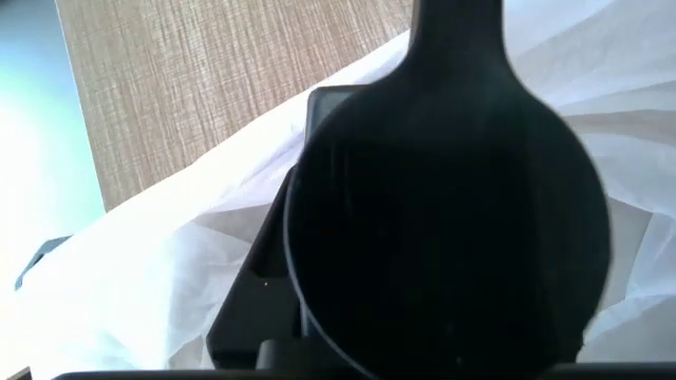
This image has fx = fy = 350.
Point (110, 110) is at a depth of 22.1 centimeters.
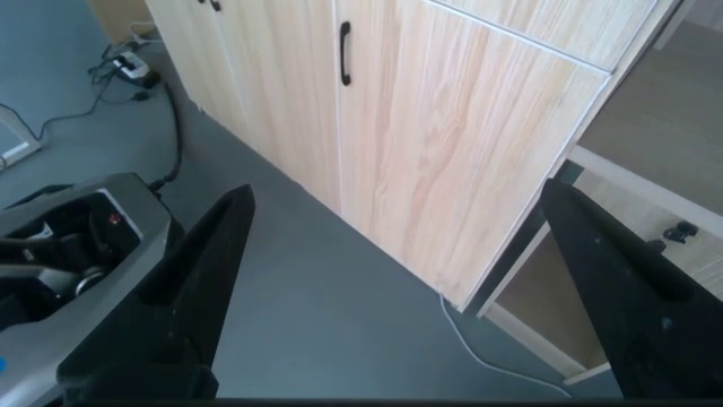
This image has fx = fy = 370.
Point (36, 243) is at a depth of 86.4 centimeters.
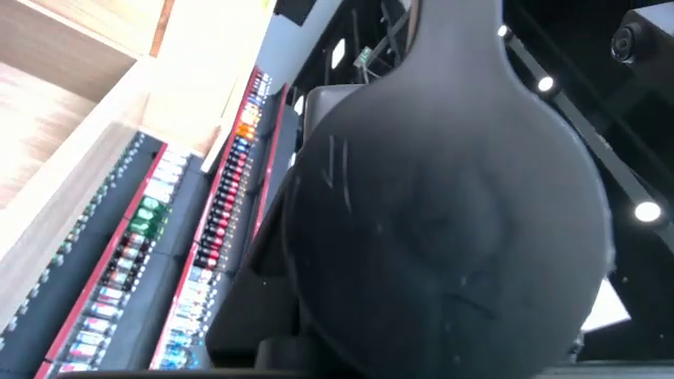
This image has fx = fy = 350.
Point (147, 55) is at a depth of 67.9 centimeters.
